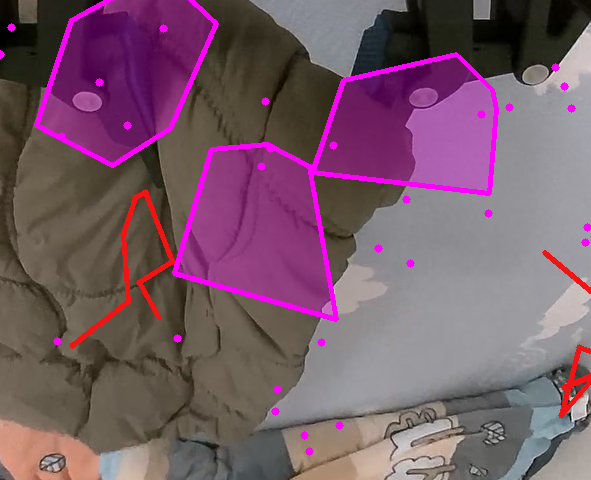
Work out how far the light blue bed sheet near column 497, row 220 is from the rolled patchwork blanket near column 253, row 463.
17.4 in
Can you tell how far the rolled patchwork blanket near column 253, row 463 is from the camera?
19.3 in
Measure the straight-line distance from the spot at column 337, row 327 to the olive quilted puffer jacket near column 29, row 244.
12.9 in
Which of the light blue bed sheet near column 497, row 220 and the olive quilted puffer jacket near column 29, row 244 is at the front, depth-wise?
the olive quilted puffer jacket
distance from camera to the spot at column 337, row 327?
15.9 in
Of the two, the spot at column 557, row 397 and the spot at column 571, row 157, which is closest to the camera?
the spot at column 571, row 157
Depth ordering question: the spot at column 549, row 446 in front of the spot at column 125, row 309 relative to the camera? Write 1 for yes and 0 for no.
0
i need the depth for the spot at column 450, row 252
14.1 in
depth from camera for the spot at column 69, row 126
4.1 in
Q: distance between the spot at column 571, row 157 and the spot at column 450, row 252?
6.2 in
